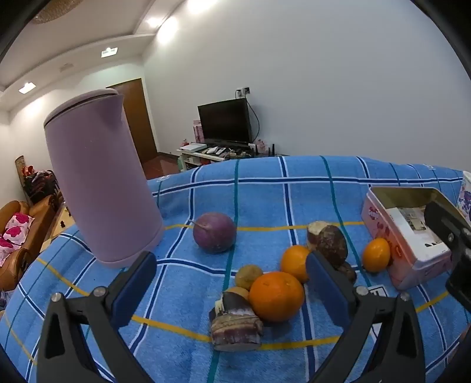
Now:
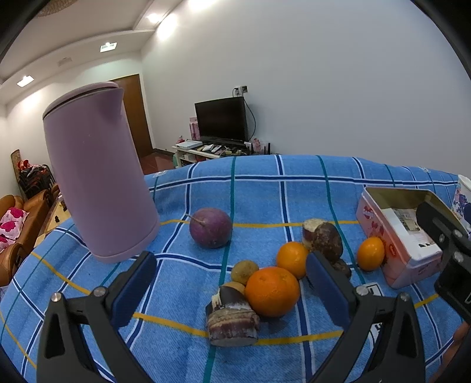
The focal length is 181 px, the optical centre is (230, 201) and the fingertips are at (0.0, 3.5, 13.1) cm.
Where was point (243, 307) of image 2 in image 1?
[246, 313]
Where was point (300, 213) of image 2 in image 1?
[305, 215]
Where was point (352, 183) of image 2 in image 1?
[356, 183]
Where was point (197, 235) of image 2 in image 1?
[201, 240]
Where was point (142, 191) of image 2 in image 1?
[145, 195]
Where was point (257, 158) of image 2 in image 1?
[261, 161]
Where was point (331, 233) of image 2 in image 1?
[336, 236]
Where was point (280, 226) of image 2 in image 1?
[284, 229]
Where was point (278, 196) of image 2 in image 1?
[283, 199]
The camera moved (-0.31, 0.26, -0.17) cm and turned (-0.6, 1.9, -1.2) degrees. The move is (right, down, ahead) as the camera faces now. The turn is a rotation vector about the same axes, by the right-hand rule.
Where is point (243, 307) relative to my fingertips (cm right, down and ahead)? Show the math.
In image 1: (246, 313)
Lens distortion: too large to triangulate
Depth: about 11.7 cm
Right of the camera: about 1.0 cm
Down from the camera: about 7.8 cm
Offset = (right, down, depth) - fingertips = (1.0, 7.8, 11.7) - (0.0, 3.5, 13.1) = (1.0, 4.3, -1.4) cm
Would closing now pinch that exact spot? no
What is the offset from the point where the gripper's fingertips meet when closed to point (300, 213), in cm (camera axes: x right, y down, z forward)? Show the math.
In image 1: (305, 215)
Lens distortion: small
Without the rotation = (305, 215) rotated by (0.6, -1.9, 1.2) degrees = (298, 214)
Disparity in x = 298 - 300 = -2 px, too small to triangulate
Depth: about 25.2 cm
Right of the camera: about 10.4 cm
Down from the camera: about 1.7 cm
Offset = (right, down, depth) - fingertips = (10.4, 1.7, 25.2) - (0.0, 3.5, 13.1) = (10.4, -1.8, 12.1) cm
Would closing now pinch that exact spot? no
